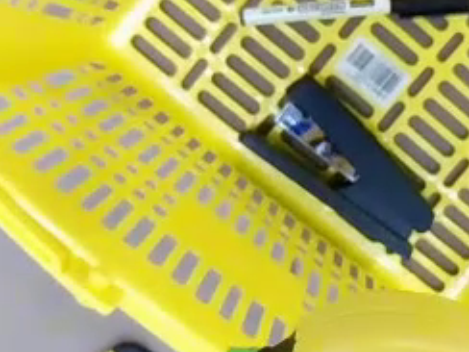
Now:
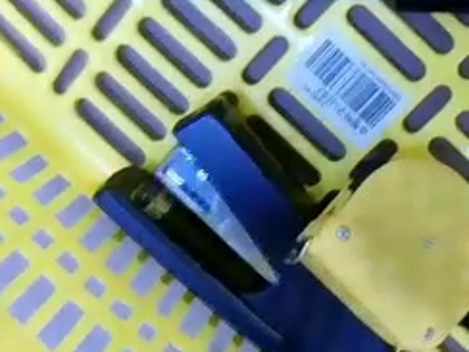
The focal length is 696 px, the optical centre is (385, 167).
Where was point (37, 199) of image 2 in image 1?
[188, 147]
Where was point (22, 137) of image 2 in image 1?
[166, 115]
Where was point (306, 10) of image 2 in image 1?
[347, 26]
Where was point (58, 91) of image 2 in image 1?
[185, 87]
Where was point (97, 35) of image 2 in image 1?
[212, 50]
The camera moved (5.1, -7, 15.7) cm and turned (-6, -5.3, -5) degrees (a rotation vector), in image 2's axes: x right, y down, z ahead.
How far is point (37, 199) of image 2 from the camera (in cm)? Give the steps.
Same point in image 1: (188, 147)
Lens distortion: too large to triangulate
Estimated depth: about 22.4 cm
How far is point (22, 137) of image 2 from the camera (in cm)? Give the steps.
Same point in image 1: (166, 115)
Lens distortion: too large to triangulate
Estimated depth: about 23.8 cm
